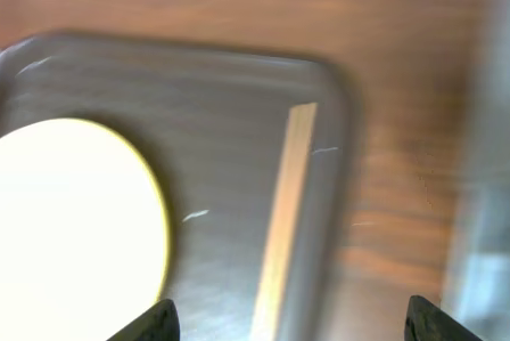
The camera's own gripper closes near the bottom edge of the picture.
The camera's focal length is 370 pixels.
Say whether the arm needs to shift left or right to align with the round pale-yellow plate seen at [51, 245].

left

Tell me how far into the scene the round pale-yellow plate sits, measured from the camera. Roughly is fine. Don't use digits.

two hundred eighty-three millimetres

